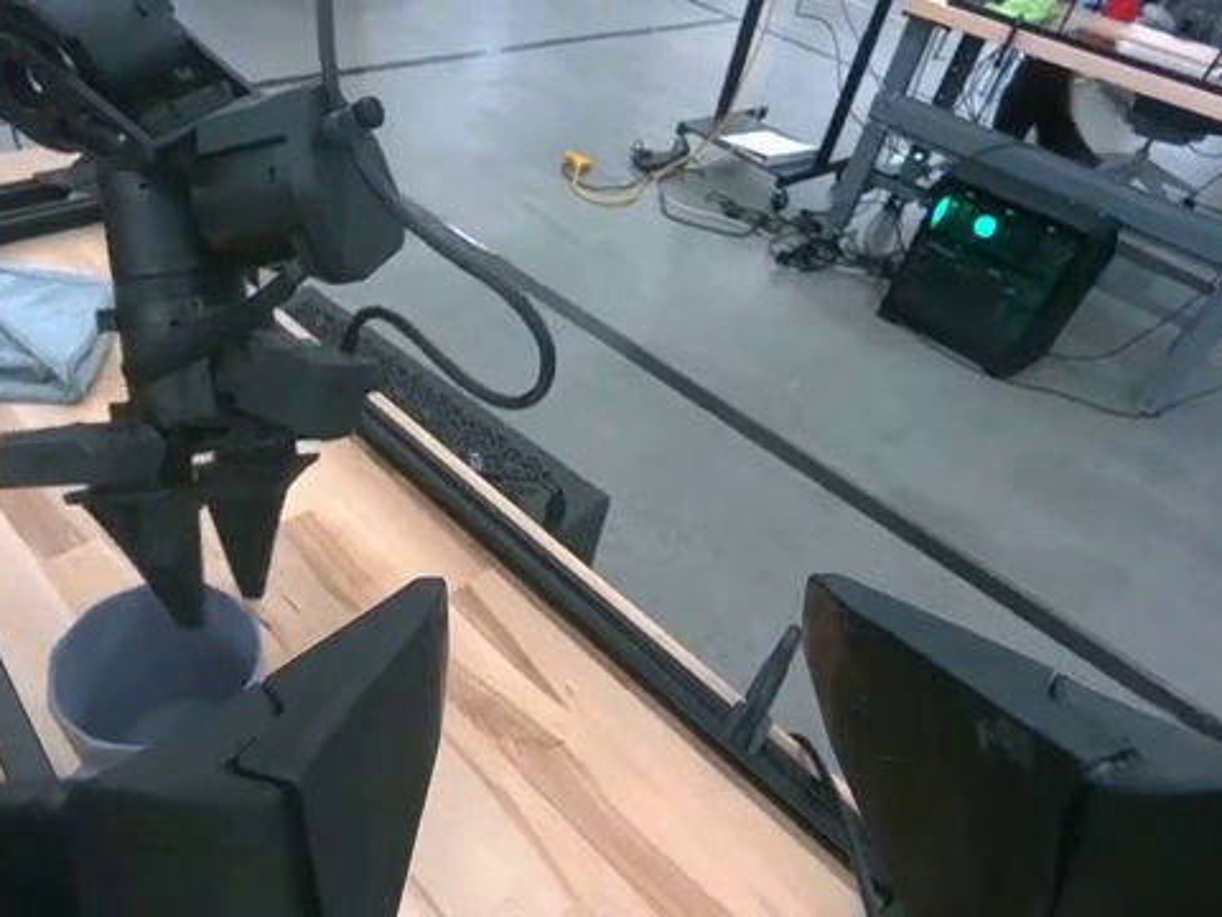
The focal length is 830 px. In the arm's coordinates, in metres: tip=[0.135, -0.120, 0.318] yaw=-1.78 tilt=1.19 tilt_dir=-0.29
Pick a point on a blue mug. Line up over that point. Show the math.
Blue mug: at (141, 673)
Where the gripper would land: below the picture
Gap right in the picture: about -0.154 m
Gap up in the picture: about 0.156 m
Picture right, in the arm's axes = (cos(yaw), sin(yaw)) = (cos(-1.78), sin(-1.78)) = (-0.208, -0.978)
Picture up, in the arm's axes = (-sin(yaw), cos(yaw)) = (0.978, -0.208)
Move = gap right * picture right + gap up * picture up = -0.154 * (-0.208, -0.978) + 0.156 * (0.978, -0.208) = (0.185, 0.118) m
Goal = tip + move = (0.135, -0.120) + (0.185, 0.118) = (0.320, -0.002) m
Length of the move = sqrt(0.185^2 + 0.118^2) = 0.219 m
Lined up before the move (within 0.02 m)? 0.219 >= 0.02, so no
